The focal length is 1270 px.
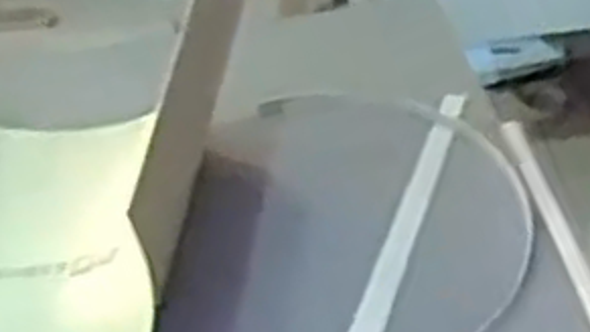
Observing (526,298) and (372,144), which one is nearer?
(526,298)

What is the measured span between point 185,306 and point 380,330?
0.128m

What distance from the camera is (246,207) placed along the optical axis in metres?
0.922

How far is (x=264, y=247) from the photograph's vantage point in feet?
2.980

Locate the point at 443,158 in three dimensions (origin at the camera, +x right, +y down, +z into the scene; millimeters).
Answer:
(112, -5, 958)

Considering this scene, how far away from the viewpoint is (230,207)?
91.4 cm

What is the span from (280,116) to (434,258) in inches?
8.66

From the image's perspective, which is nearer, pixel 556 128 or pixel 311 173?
pixel 311 173

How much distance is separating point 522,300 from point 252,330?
0.179 m

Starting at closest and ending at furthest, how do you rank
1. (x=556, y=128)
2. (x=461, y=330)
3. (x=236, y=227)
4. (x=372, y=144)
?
1. (x=461, y=330)
2. (x=236, y=227)
3. (x=372, y=144)
4. (x=556, y=128)

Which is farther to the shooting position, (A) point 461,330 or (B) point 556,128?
(B) point 556,128

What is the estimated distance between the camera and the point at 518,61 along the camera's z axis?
2.025m

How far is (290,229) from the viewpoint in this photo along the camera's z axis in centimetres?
93.5

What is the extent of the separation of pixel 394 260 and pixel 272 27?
307 mm

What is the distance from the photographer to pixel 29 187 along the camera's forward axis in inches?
37.00

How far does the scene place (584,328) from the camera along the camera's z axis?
0.815 metres

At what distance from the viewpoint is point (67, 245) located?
0.887 metres

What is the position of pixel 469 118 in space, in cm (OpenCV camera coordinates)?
(13.2, -3.6, 96.4)

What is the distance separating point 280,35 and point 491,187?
0.915 ft

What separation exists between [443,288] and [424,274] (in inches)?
0.70

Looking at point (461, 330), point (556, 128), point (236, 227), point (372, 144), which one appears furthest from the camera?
point (556, 128)

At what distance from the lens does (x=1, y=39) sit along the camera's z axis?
211.9 centimetres

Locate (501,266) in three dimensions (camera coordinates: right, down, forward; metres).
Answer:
(0.138, 0.067, 0.846)
